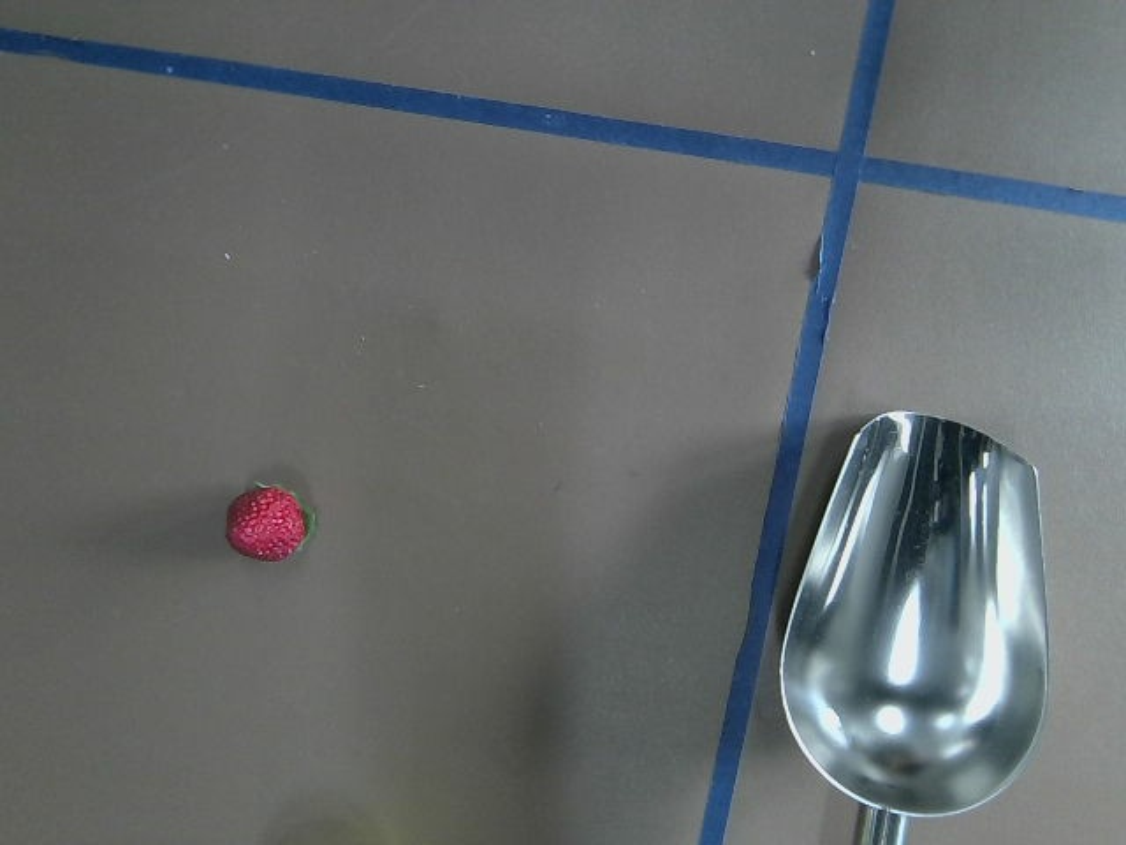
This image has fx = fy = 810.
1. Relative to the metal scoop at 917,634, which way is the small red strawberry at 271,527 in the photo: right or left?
left
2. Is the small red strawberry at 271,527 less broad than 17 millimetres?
nope
